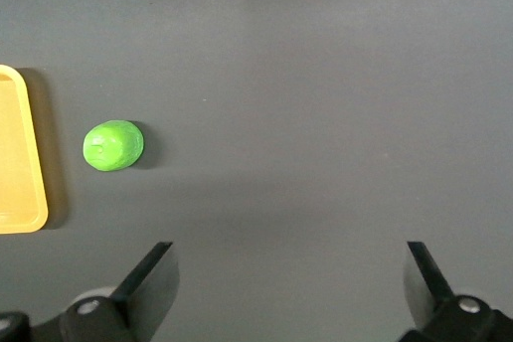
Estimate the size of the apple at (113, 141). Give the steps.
True size ≈ 7.5 cm
Edges: (113, 120), (113, 170)
Size in pixels = 170 - 120 = 50 px
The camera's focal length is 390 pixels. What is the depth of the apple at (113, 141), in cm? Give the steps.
Distance = focal length · true size / size in pixels = 390 · 7.5 / 50 = 58.5 cm
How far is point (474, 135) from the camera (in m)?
0.588
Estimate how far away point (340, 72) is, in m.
0.582
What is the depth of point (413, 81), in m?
0.580
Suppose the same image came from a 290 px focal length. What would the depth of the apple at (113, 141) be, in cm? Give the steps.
Distance = focal length · true size / size in pixels = 290 · 7.5 / 50 = 43.5 cm
